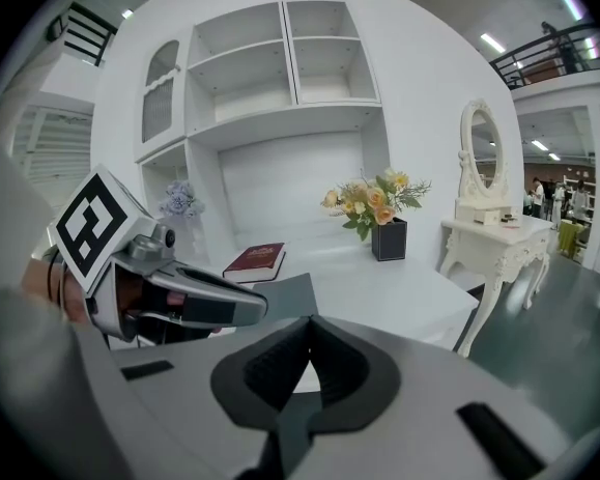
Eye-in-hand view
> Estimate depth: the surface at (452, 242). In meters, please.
0.701
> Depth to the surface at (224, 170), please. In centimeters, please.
71.0
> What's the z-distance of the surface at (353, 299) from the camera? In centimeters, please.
31.7
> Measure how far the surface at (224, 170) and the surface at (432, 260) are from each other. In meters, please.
1.349
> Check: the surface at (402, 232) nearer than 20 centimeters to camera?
no
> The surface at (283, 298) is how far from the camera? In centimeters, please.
35.2
